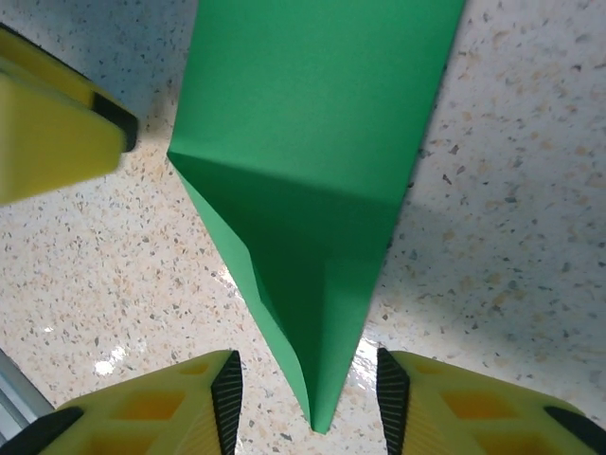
**Question:** Compare the depth of the spot at (349, 265) and the spot at (173, 45). Which is farther?
**Answer:** spot at (173, 45)

**Question:** Compare the depth of the spot at (356, 333) and the spot at (55, 43). Which is farther?
**Answer:** spot at (55, 43)

**Question:** The spot at (342, 234) is less than 0.3 metres from camera, true?
**Answer:** Yes

